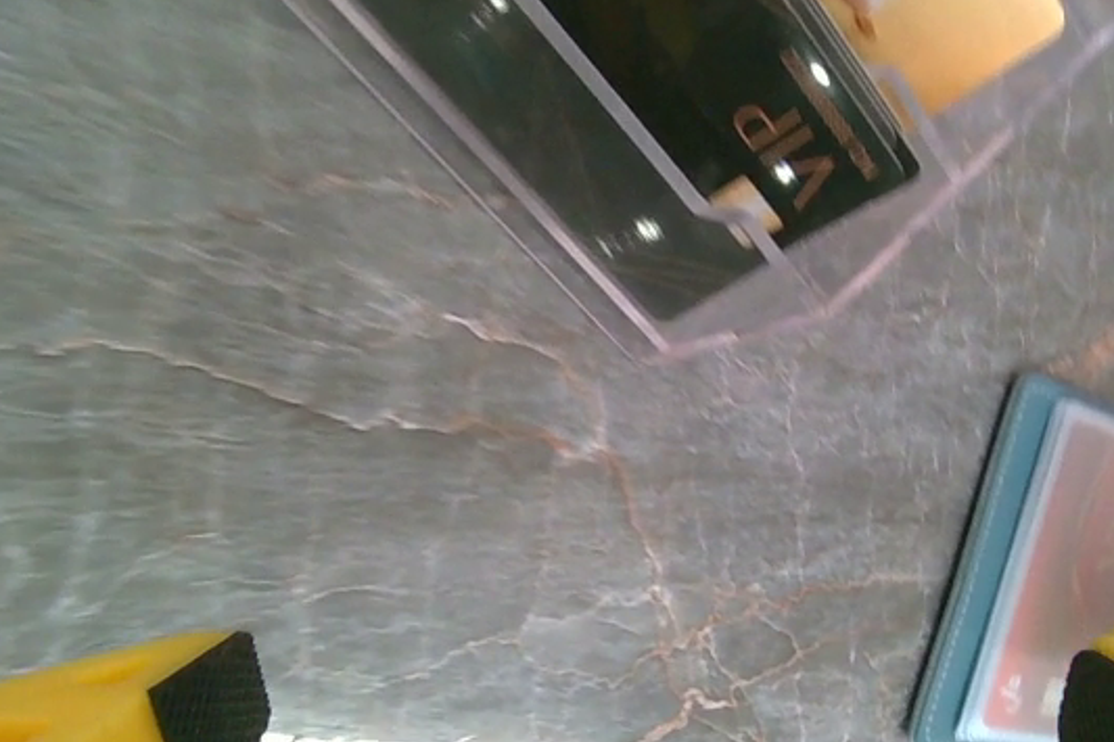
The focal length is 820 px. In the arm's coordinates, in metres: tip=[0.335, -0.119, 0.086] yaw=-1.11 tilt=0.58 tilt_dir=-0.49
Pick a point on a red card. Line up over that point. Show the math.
Red card: pixel (1110, 485)
Spot straight below the gripper: (482, 502)
Error right in the picture ≈ 0.173 m
Error up in the picture ≈ -0.018 m (measured parallel to the ground, though from here the point appears above the landing spot)
Picture right, in the arm's axes = (cos(yaw), sin(yaw)) = (cos(-1.11), sin(-1.11)) = (0.445, -0.896)
Picture up, in the arm's axes = (-sin(yaw), cos(yaw)) = (0.896, 0.445)
Move = error right × picture right + error up × picture up = 0.173 × (0.445, -0.896) + (-0.018) × (0.896, 0.445) = (0.061, -0.163) m
New position = tip + move = (0.335, -0.119) + (0.061, -0.163) = (0.396, -0.282) m
Distance to move = √(0.061² + (-0.163)²) = 0.174 m
Lined up before moving (within 0.02 m)? 0.174 ≥ 0.02, so no
